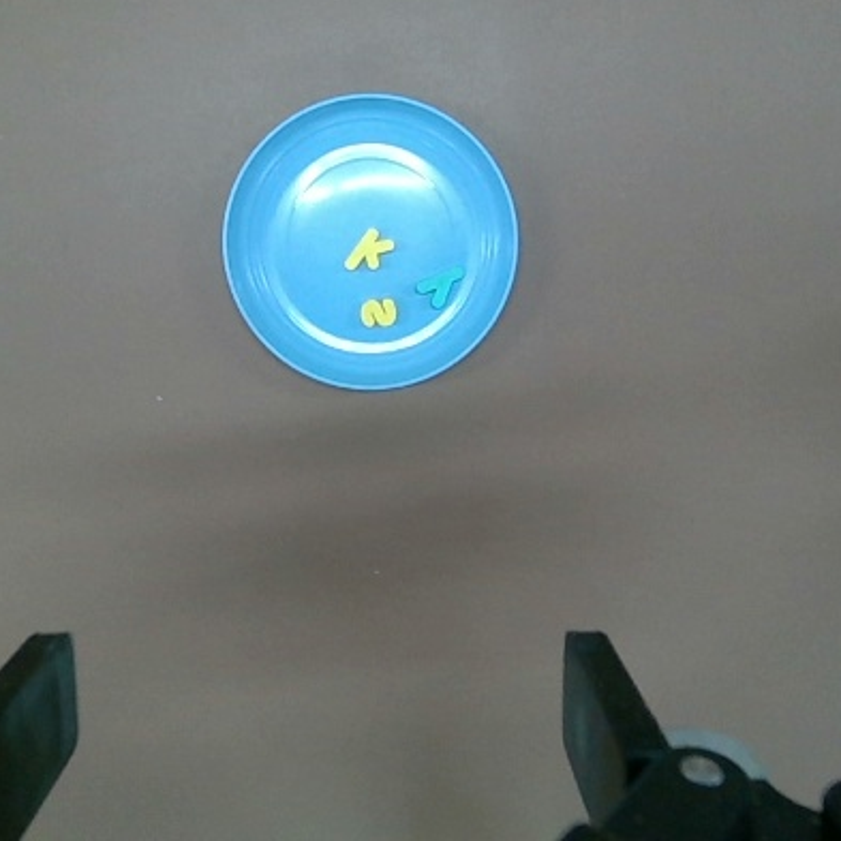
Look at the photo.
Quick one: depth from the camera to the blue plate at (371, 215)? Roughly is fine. 569 mm
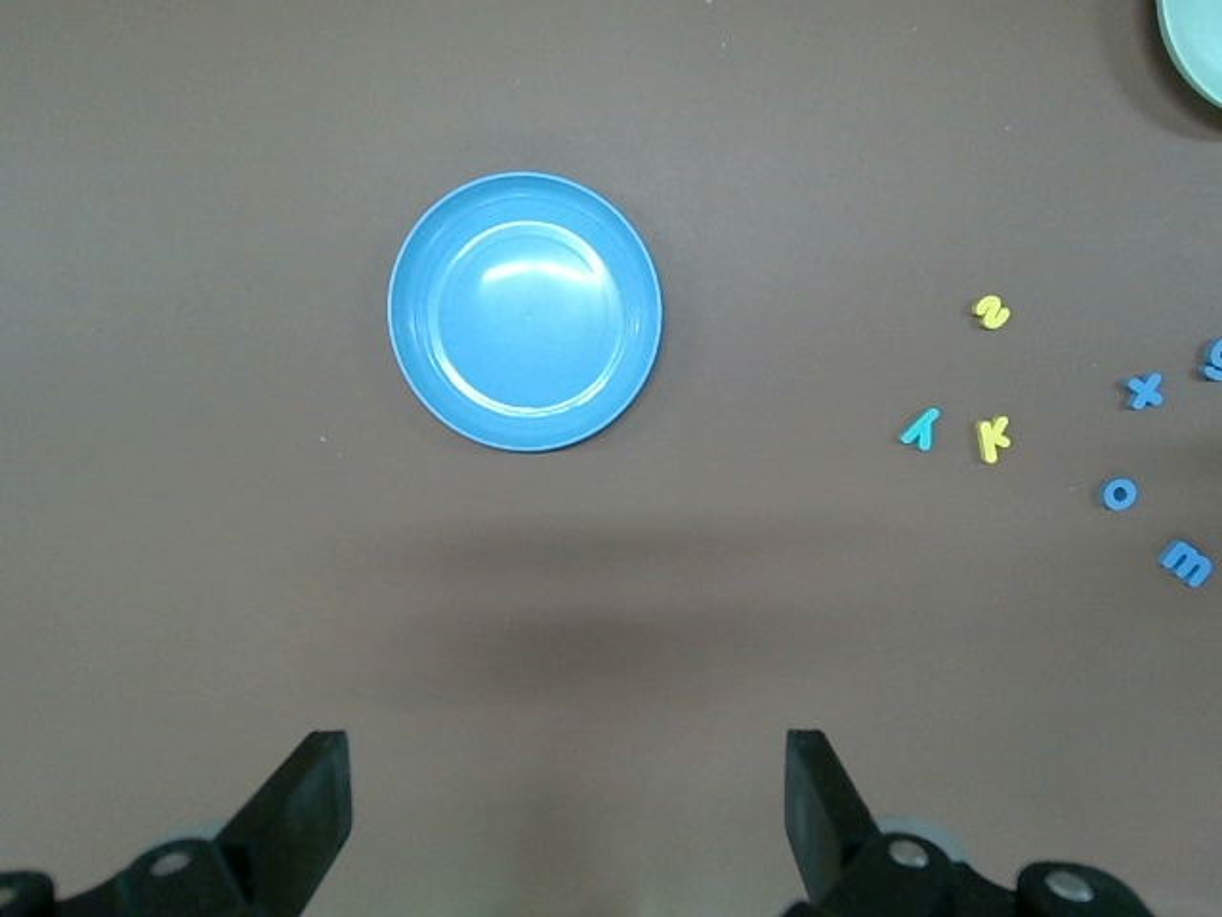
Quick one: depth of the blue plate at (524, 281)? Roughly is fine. 545 mm
